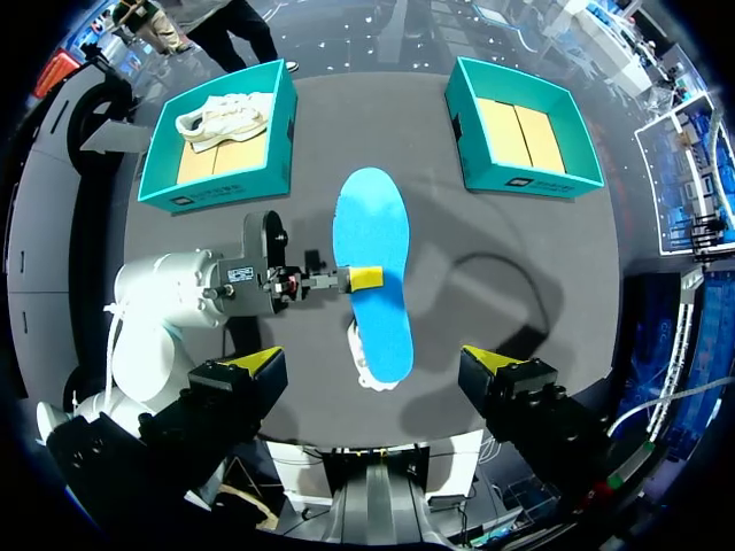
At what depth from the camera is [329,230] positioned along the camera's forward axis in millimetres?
500

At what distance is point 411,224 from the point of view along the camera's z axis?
19.83 inches

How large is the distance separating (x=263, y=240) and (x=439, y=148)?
0.461 metres

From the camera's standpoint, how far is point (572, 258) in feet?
1.671

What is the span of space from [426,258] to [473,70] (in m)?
0.483

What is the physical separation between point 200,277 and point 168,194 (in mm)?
339

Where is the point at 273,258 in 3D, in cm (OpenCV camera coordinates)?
(-10.4, -0.6, 24.0)

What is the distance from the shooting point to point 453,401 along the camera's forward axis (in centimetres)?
48.8

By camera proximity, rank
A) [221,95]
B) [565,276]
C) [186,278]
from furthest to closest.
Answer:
[565,276] → [221,95] → [186,278]

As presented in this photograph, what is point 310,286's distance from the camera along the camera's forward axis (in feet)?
0.796

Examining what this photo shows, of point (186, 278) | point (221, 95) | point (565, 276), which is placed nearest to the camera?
point (186, 278)

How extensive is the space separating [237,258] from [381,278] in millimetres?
157

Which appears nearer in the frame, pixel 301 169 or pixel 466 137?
pixel 466 137

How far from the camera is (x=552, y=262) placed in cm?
50.8

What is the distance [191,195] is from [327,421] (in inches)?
23.69

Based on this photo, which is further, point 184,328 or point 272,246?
point 184,328

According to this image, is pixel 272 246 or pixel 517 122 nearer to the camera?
pixel 272 246

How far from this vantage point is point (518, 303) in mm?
502

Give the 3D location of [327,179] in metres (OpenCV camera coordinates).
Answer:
(-0.099, -0.185, 0.504)

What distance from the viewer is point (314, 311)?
0.492 meters

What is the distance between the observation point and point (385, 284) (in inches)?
10.72

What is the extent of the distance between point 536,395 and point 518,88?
0.724 m

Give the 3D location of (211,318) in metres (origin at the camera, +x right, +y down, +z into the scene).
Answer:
(-0.182, 0.062, 0.227)
